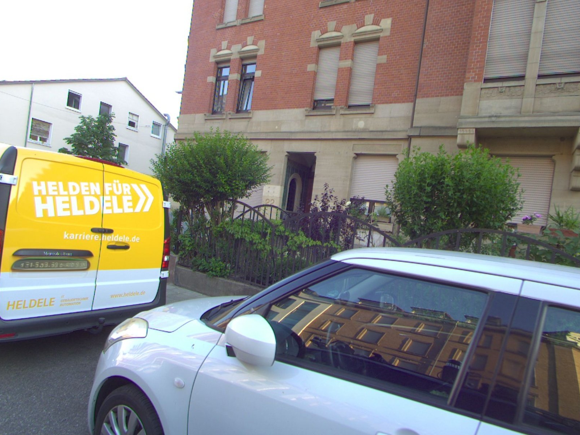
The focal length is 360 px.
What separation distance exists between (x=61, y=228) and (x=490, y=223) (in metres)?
4.66

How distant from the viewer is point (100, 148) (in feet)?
90.0

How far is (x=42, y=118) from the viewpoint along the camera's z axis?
90.7 ft

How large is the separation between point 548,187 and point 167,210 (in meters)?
9.11

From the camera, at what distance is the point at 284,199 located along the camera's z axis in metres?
13.4

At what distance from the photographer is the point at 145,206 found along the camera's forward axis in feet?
12.7

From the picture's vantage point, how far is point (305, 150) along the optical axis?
1253cm

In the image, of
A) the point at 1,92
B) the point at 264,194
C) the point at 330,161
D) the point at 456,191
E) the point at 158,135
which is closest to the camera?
the point at 456,191

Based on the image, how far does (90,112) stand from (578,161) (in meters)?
33.3

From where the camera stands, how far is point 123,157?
33794 mm

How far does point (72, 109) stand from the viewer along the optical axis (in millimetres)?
29427

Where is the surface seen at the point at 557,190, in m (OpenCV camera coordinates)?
(6.40, -0.63, 8.46)

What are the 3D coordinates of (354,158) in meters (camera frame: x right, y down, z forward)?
(2.12, -1.86, 11.69)

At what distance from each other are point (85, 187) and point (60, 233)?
48 centimetres

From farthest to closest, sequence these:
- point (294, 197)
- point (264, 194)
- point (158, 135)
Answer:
point (158, 135)
point (294, 197)
point (264, 194)

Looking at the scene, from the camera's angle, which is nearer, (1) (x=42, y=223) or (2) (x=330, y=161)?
(1) (x=42, y=223)

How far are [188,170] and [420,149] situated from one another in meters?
3.85

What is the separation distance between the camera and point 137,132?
34.3 metres

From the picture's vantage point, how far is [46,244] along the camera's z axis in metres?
3.00

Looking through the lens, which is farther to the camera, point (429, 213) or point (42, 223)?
point (429, 213)

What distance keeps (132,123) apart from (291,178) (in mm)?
28876

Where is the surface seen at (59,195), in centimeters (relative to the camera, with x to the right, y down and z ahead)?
(-199, -18, 313)

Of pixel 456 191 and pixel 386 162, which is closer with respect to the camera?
pixel 456 191
